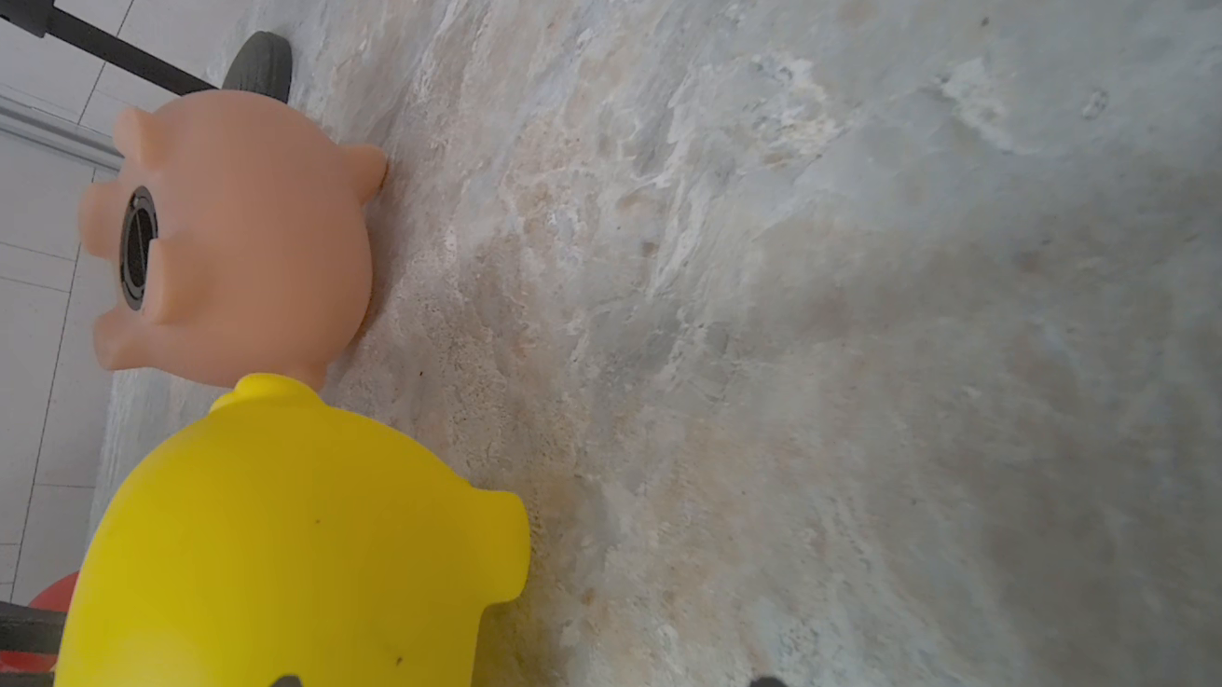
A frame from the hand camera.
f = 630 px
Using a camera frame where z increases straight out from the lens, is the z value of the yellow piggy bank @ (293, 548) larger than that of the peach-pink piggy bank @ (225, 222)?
no

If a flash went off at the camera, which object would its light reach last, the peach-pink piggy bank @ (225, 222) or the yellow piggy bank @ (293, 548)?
the peach-pink piggy bank

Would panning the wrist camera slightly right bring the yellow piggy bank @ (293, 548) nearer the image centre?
no

